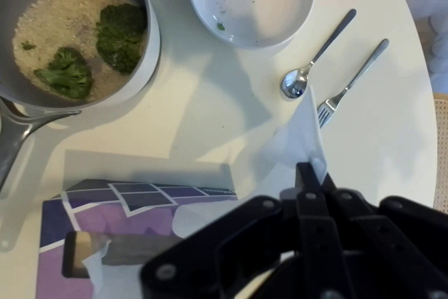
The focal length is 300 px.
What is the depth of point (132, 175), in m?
0.466
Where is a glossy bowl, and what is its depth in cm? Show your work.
Location: (256, 24)
Opposite edges: (204, 24), (303, 24)
Size in pixels = 303 - 204 = 99 px
True size ~ 14.3 cm
Depth = focal length * true size / size in pixels = 300 * 14.3 / 99 = 43.3 cm
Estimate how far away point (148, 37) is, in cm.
34.1
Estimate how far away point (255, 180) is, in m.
0.501
